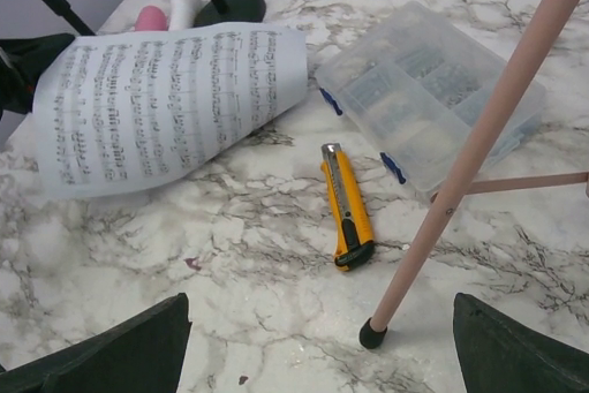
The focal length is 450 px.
Carrying the knife seen at (348, 203) to the box seen at (437, 92) means a horizontal move to the right in the frame.
The way the knife seen at (348, 203) must go, vertically in the frame, to land at the box seen at (437, 92) is up.
